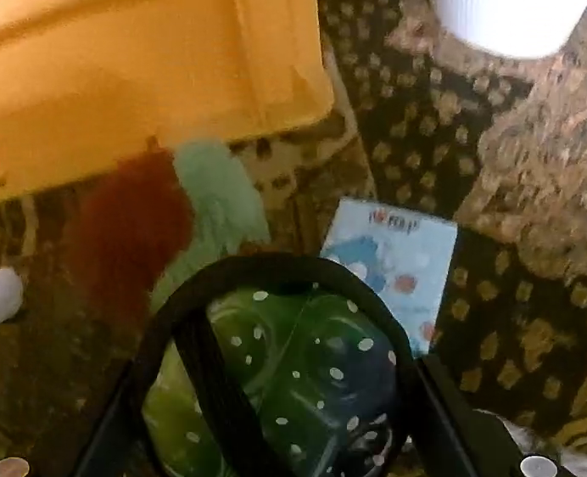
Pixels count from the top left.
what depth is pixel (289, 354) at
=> 3.5 in.
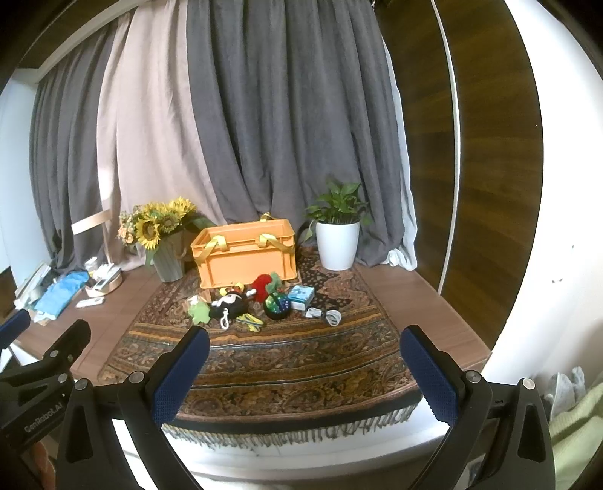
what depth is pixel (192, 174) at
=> 28.4 in.
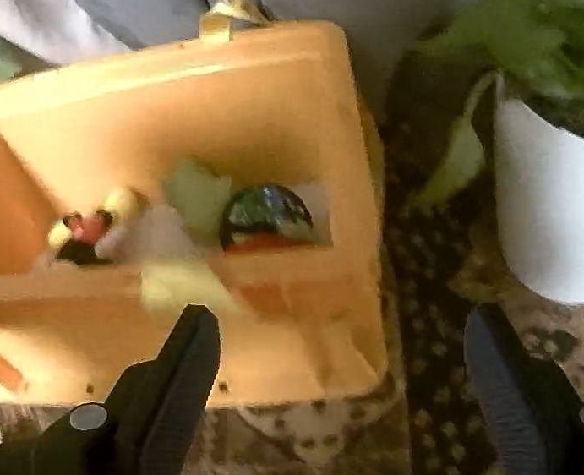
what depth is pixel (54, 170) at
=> 15.4 in.
